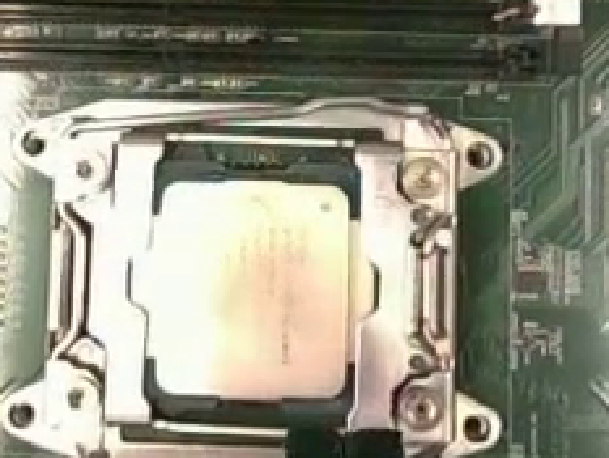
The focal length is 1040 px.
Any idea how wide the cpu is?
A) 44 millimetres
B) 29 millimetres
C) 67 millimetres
A)
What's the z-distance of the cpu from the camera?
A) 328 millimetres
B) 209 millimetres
B)
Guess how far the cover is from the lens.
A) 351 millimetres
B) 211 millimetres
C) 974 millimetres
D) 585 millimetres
B)
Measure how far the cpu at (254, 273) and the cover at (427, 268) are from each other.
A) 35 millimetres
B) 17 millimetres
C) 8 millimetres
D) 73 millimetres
A)
